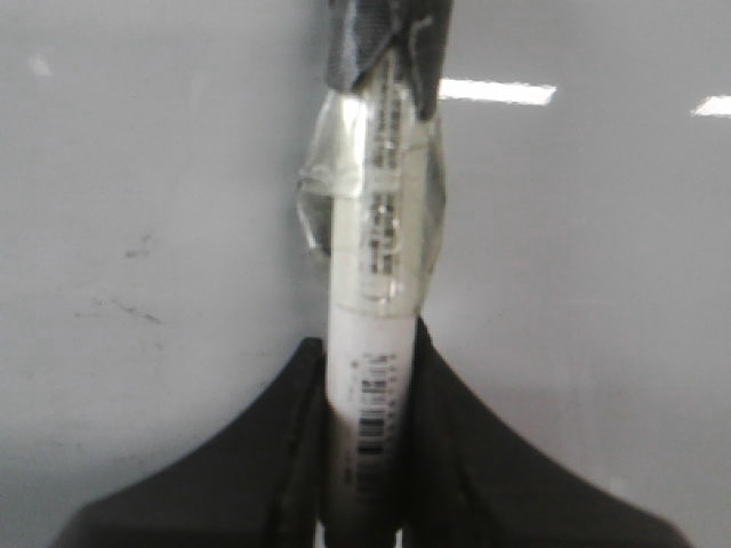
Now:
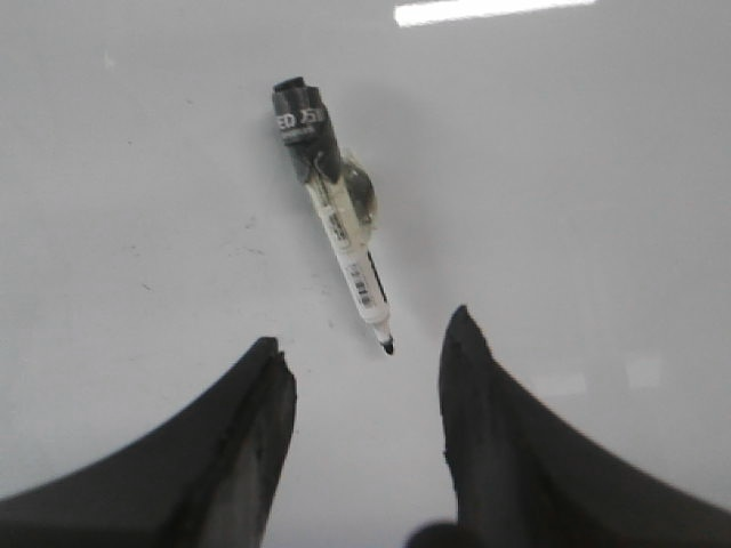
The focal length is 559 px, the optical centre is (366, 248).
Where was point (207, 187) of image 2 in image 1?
[49, 149]
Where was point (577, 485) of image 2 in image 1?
on the gripper
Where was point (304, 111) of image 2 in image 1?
out of view
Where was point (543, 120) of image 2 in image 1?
out of view
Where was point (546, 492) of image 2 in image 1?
on the gripper
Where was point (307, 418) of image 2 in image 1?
out of view
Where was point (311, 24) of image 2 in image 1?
out of view
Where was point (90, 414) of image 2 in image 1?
out of view
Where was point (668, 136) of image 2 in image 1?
out of view
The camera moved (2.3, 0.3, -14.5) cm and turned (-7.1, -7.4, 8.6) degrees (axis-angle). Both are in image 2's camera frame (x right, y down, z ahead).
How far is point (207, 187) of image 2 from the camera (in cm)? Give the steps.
Same point in image 1: (49, 149)
Lens distortion: small
Without the rotation = (49, 149) rotated by (7.1, 7.4, -8.6) degrees = (116, 127)
Disparity in x = 116 − 207 = -91 px
Pixels from centre = 116 − 366 = -250 px
Depth = (focal length × move right − pixels from centre × move ahead) / disparity = (559 × 2.3 − (-250) × (-14.5)) / (-91) = (1285.7 − 3625) / (-91) = -2339.3 / (-91) = 25.7 cm
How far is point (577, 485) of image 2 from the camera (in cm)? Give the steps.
Same point in image 1: it moves with the camera, so can't triangulate
Depth ≈ 7.0 cm
